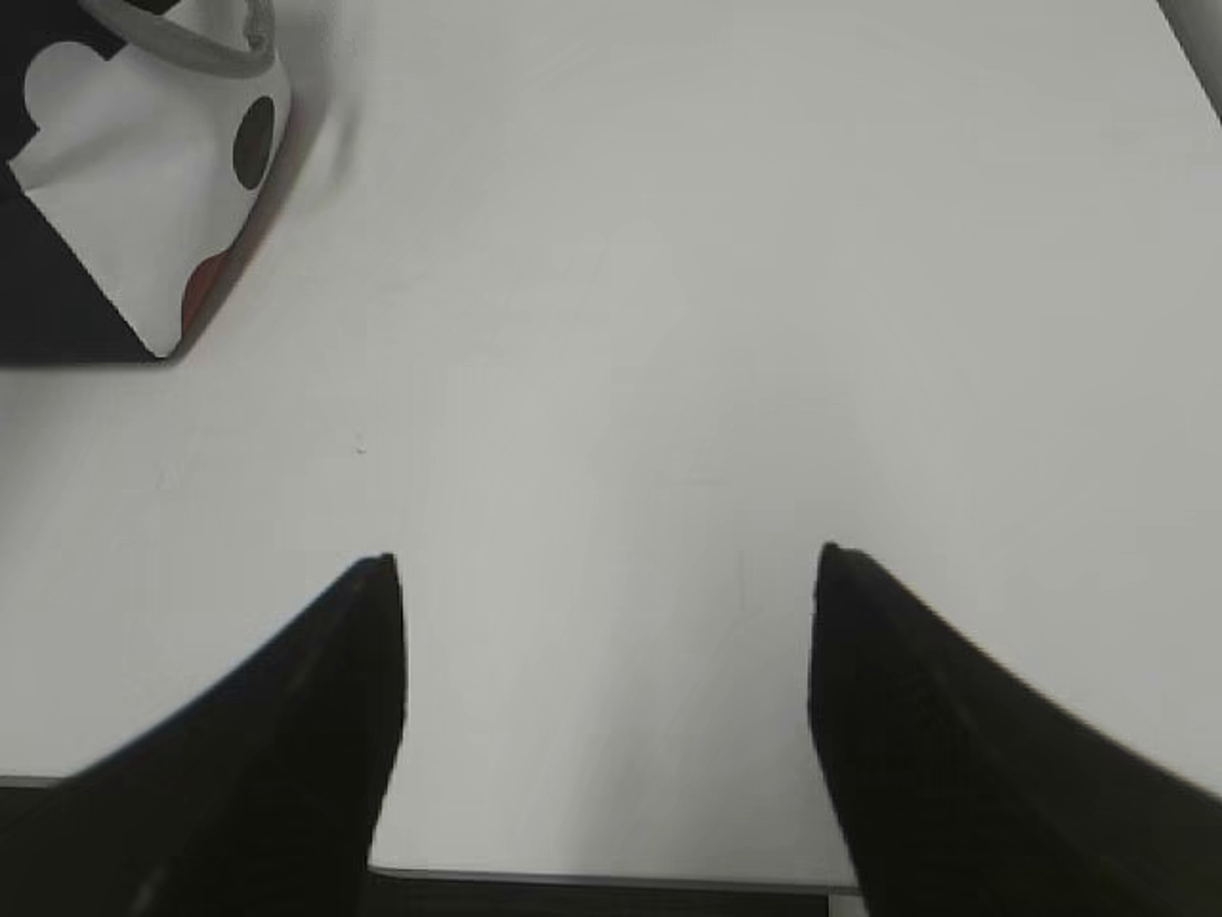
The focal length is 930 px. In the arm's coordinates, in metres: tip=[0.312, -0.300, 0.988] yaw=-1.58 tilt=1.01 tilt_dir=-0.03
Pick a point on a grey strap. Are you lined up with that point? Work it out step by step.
Grey strap: pixel (159, 37)
Where the gripper would land if lowered straight down: (576, 879)
Gap right in the picture ≈ -0.177 m
Gap up in the picture ≈ 0.308 m
Picture right, in the arm's axes = (cos(yaw), sin(yaw)) = (cos(-1.58), sin(-1.58)) = (-0.009, -1.000)
Picture up, in the arm's axes = (-sin(yaw), cos(yaw)) = (1.000, -0.009)
Move = gap right × picture right + gap up × picture up = -0.177 × (-0.009, -1.000) + 0.308 × (1.000, -0.009) = (0.310, 0.174) m
New position = tip + move = (0.312, -0.300) + (0.310, 0.174) = (0.622, -0.126) m
Length of the move = √(0.310² + 0.174²) = 0.355 m
Lined up (within 0.02 m)? 0.355 ≥ 0.02, so no
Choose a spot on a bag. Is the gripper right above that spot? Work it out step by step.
Bag: pixel (142, 128)
Where the gripper would land if lowered straight down: (576, 879)
Gap right in the picture ≈ -0.197 m
Gap up in the picture ≈ 0.301 m
Picture right, in the arm's axes = (cos(yaw), sin(yaw)) = (cos(-1.58), sin(-1.58)) = (-0.009, -1.000)
Picture up, in the arm's axes = (-sin(yaw), cos(yaw)) = (1.000, -0.009)
Move = gap right × picture right + gap up × picture up = -0.197 × (-0.009, -1.000) + 0.301 × (1.000, -0.009) = (0.303, 0.194) m
New position = tip + move = (0.312, -0.300) + (0.303, 0.194) = (0.615, -0.106) m
Length of the move = √(0.303² + 0.194²) = 0.360 m
Lined up (within 0.02 m)? 0.360 ≥ 0.02, so no
